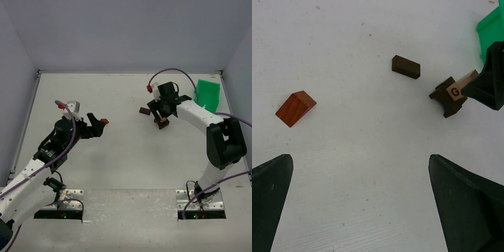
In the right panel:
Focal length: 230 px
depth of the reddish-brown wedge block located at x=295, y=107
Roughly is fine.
About 0.33m.

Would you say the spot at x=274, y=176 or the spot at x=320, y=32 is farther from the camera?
The spot at x=320, y=32.

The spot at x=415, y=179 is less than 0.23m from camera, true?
No.

